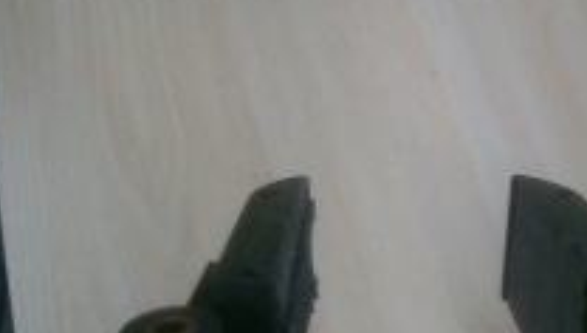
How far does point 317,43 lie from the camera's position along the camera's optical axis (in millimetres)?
275

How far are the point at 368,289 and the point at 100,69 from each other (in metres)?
0.15

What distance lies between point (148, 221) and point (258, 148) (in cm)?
5.3

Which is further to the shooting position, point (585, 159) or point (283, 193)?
point (585, 159)

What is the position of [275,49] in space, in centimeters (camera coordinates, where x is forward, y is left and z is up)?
(27.6, 0.7, 5.2)

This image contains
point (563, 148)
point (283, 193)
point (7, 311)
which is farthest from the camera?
point (7, 311)

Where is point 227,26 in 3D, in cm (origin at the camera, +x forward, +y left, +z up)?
(28.2, 2.9, 6.3)

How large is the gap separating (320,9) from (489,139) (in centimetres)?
9.7

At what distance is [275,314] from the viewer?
7.3cm

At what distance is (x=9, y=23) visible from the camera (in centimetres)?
29.2

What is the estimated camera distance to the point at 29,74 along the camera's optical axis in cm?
28.1

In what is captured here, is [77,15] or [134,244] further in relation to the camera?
[77,15]

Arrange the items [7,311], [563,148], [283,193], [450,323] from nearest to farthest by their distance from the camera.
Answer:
[283,193], [450,323], [563,148], [7,311]

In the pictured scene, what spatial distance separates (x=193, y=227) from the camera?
0.25 meters

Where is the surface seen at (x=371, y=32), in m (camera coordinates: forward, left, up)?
(0.275, -0.036, 0.060)

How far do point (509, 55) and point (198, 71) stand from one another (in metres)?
0.14

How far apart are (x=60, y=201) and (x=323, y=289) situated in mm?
113

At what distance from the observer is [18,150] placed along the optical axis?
0.27 m

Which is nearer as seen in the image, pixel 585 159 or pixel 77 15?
pixel 585 159

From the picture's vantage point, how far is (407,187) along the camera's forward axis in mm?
247

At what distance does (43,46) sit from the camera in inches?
11.25

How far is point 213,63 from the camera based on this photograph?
0.905ft

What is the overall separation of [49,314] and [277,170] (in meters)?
0.10
